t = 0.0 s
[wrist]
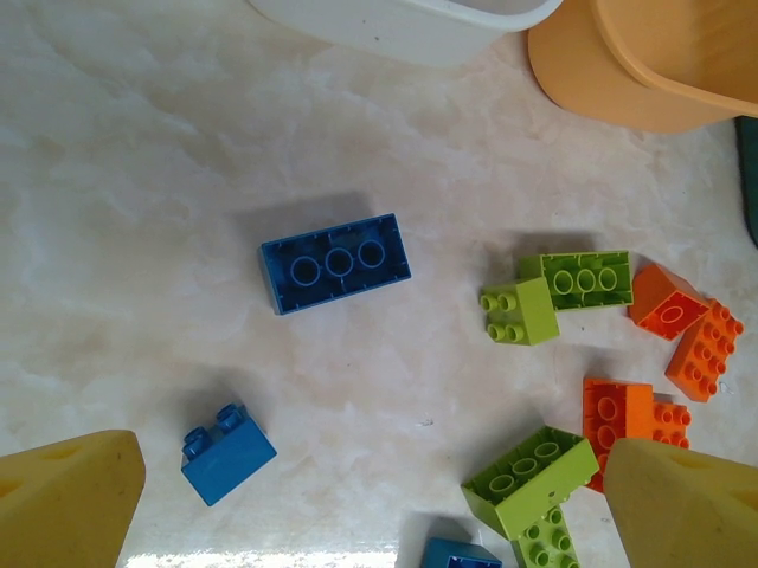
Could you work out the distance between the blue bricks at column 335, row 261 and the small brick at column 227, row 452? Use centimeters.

9.1 centimeters

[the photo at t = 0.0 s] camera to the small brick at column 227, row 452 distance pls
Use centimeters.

17.8 centimeters

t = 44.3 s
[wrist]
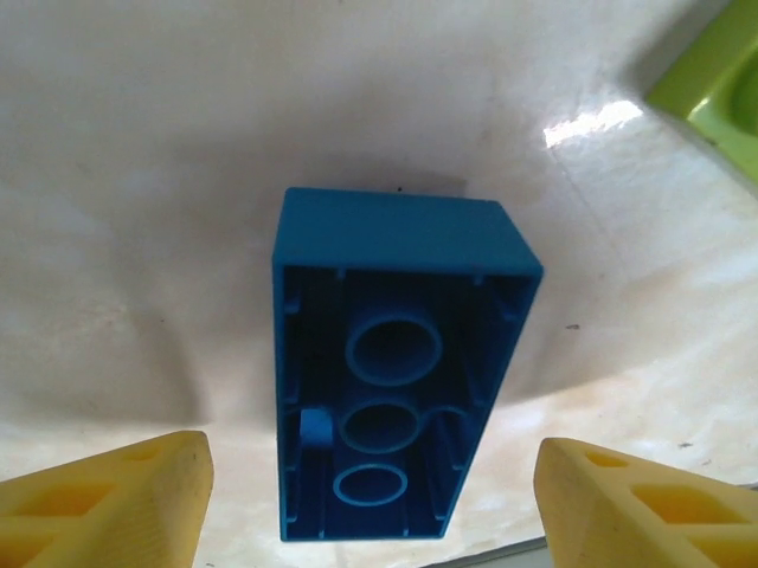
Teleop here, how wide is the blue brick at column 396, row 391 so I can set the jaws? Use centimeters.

3.1 centimeters

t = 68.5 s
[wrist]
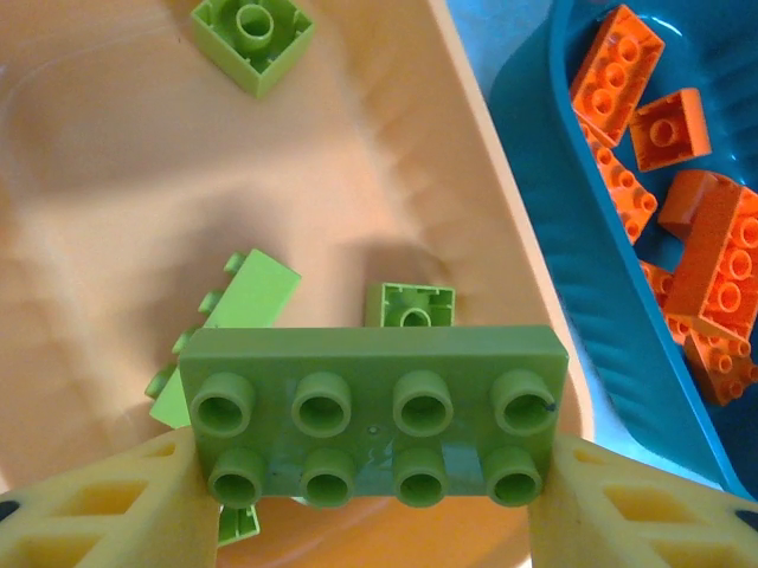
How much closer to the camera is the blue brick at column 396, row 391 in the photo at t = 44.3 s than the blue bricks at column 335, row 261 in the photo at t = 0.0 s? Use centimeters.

14.3 centimeters

